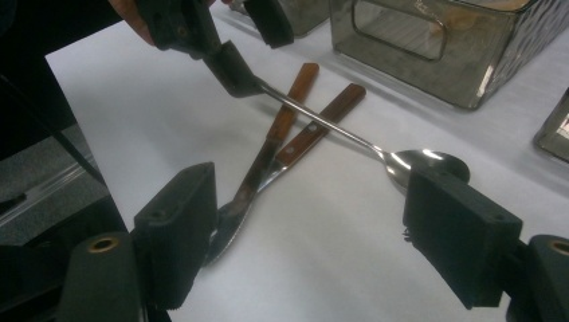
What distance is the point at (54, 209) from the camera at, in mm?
1080
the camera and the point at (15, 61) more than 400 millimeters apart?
yes
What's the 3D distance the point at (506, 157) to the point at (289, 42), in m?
0.176
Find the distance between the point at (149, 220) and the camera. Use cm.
6.6
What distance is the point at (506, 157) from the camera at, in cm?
19.1
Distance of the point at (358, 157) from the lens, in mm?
213
